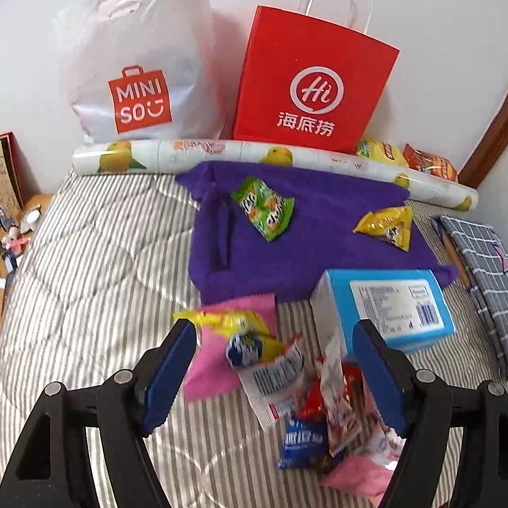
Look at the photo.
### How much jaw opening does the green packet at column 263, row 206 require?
4.9 cm

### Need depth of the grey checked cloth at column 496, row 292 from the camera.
36.1 cm

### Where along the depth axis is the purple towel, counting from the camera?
30.6 cm

